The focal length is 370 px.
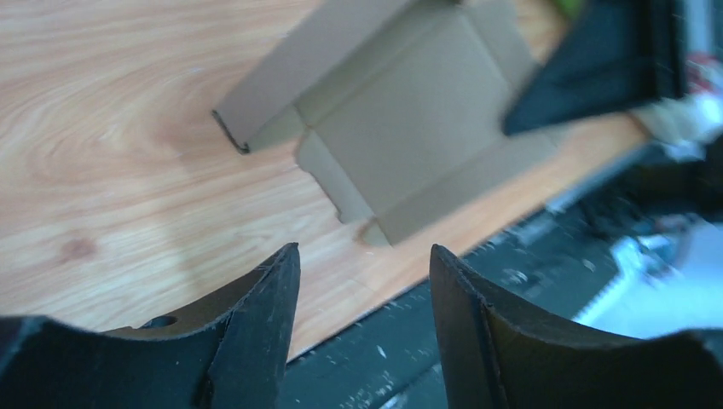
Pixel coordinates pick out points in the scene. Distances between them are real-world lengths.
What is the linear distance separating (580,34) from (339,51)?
0.432 ft

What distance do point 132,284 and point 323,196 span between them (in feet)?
0.42

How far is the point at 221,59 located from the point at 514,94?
0.621 feet

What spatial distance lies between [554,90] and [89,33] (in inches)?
10.64

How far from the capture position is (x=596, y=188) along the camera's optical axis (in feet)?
1.31

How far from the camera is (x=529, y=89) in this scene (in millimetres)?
212

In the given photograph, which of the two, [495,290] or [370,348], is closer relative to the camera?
[495,290]

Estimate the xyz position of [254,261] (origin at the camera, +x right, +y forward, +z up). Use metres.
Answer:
(-0.074, 0.239, -0.034)

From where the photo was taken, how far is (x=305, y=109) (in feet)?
0.82

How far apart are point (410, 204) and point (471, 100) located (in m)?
0.08

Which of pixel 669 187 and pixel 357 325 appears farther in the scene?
pixel 669 187

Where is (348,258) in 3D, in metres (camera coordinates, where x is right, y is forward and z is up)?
(-0.014, 0.269, -0.037)

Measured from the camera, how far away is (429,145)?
0.789 feet

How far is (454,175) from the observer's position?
245 mm

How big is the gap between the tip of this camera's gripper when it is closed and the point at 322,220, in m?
0.12

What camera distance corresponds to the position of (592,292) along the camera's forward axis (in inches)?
14.99

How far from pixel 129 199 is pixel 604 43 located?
0.28 m

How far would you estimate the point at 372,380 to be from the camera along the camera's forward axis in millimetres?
263

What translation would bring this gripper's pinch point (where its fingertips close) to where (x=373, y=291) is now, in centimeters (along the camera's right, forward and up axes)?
(0.5, 12.5, -4.5)

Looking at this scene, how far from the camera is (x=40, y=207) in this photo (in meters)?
0.19

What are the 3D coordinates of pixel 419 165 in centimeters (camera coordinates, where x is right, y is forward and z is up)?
(3.5, 24.8, 2.9)

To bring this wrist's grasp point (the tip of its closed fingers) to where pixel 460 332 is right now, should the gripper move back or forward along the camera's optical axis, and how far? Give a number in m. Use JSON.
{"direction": "back", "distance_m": 0.049}

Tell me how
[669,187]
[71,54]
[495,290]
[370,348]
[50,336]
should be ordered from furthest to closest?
[669,187] → [370,348] → [71,54] → [495,290] → [50,336]

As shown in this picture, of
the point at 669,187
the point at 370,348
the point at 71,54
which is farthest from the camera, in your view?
the point at 669,187

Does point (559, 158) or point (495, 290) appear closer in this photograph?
point (495, 290)

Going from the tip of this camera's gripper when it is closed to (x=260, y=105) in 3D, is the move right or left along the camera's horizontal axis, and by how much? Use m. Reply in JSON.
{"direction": "left", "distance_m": 0.051}

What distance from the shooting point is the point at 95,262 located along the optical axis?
0.660ft
